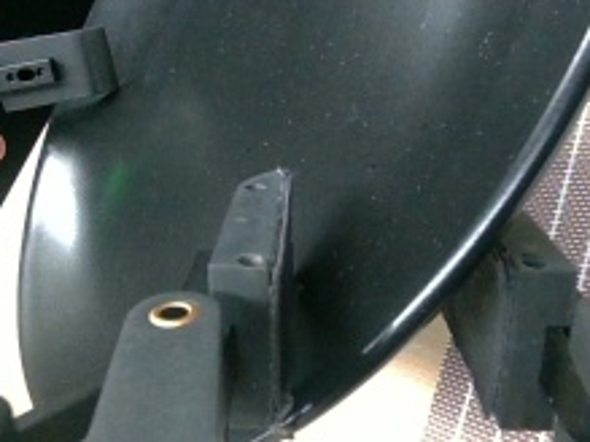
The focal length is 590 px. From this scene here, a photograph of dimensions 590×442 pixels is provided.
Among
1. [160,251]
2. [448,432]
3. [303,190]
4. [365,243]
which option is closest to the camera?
[365,243]

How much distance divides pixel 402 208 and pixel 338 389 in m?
0.027

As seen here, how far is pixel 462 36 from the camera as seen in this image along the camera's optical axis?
89 millimetres

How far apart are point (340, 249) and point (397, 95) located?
0.029 meters

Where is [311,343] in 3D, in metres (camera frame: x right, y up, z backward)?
(0.002, -0.018, -0.087)

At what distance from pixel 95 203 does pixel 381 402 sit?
0.121 metres

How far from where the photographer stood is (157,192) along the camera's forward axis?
7.16 inches

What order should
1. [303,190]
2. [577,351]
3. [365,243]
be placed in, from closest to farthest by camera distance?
[577,351]
[365,243]
[303,190]

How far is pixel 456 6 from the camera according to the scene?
0.092 metres

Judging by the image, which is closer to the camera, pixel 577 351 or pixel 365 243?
pixel 577 351

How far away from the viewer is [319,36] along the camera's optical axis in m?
0.150

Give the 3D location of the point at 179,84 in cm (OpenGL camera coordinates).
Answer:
(-3.9, 4.7, -19.9)

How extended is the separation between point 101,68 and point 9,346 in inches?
11.61

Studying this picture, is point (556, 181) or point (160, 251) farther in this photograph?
point (556, 181)

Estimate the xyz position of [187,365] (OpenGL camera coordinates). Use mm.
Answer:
(-11, -15, -63)

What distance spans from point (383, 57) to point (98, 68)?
0.129 m

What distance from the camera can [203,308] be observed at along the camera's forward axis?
0.072 metres

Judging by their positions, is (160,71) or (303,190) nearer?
(303,190)

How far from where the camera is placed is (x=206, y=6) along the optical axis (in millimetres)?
202

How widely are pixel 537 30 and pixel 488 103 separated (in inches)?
0.44

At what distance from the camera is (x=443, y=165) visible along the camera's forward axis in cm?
8.2

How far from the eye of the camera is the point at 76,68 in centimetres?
20.3

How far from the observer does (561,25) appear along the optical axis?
0.068 meters
